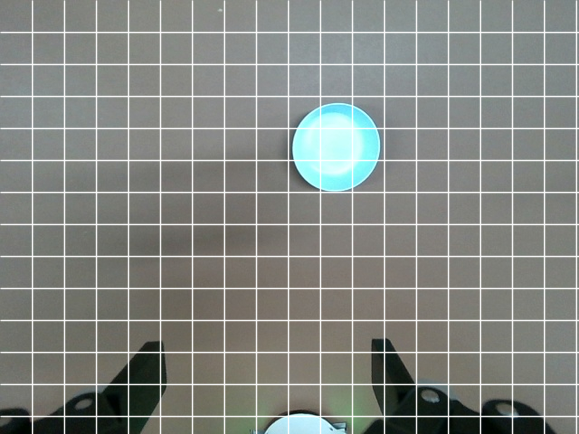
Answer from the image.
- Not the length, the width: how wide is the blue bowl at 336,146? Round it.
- around 13 centimeters
